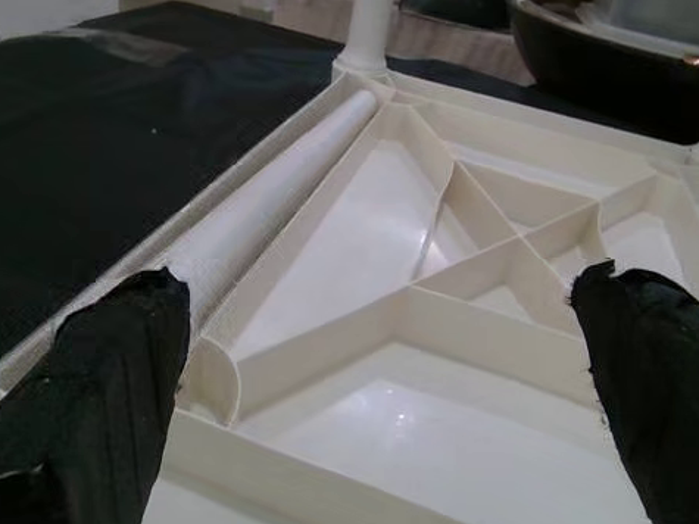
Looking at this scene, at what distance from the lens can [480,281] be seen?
0.275 metres

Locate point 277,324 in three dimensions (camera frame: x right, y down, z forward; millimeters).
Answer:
(-28, 24, 233)

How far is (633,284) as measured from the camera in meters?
0.090

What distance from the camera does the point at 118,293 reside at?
0.296ft

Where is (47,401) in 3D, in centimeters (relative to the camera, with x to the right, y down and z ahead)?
(-3.3, 1.5, 6.5)

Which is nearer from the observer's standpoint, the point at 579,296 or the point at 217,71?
the point at 579,296

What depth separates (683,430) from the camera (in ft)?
0.244

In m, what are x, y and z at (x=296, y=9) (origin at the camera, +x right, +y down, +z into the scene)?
(-0.092, -0.440, 1.011)

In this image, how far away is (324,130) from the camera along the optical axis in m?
0.391

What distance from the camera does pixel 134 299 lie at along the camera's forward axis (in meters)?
0.089

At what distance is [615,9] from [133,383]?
0.668 m

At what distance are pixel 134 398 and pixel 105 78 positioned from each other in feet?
1.567

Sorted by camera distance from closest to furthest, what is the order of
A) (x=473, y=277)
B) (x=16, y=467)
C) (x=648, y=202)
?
1. (x=16, y=467)
2. (x=473, y=277)
3. (x=648, y=202)

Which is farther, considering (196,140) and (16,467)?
(196,140)

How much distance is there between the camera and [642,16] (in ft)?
1.935

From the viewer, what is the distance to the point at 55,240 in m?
0.298

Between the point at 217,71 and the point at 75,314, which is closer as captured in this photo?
the point at 75,314

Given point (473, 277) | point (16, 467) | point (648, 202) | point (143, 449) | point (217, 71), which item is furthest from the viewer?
point (217, 71)

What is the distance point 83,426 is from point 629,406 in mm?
72

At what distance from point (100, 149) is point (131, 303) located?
0.334 meters

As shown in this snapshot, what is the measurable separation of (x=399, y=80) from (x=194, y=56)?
8.24 inches

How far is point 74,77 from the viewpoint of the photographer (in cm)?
47.9
